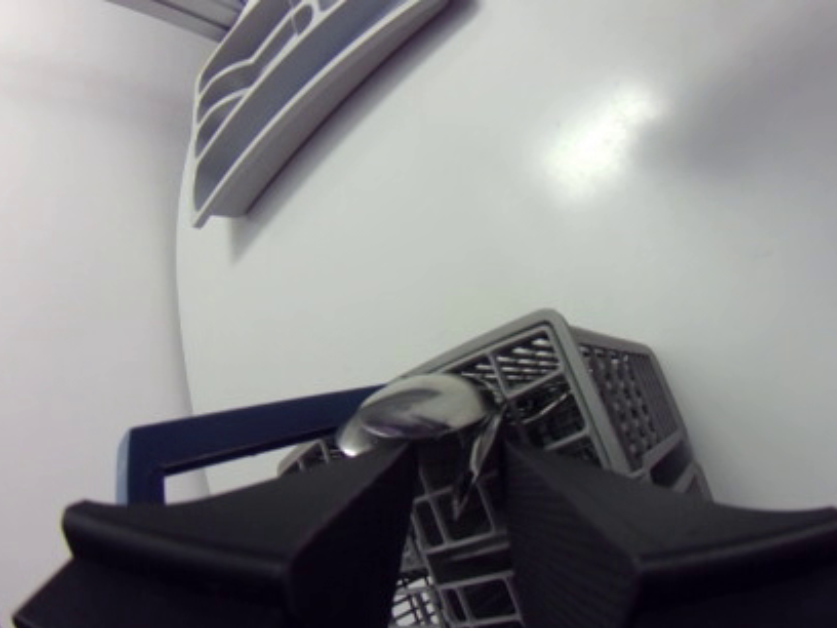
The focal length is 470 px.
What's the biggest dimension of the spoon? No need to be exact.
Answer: About 36 mm.
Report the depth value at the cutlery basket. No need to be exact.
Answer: The camera is 114 mm from the cutlery basket.
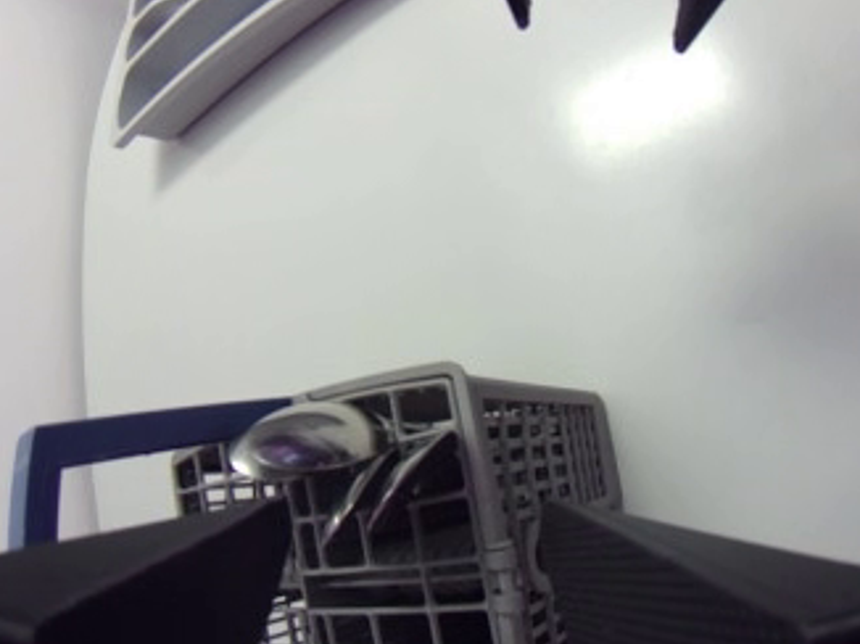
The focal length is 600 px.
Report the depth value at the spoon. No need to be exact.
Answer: The camera is 155 mm from the spoon.
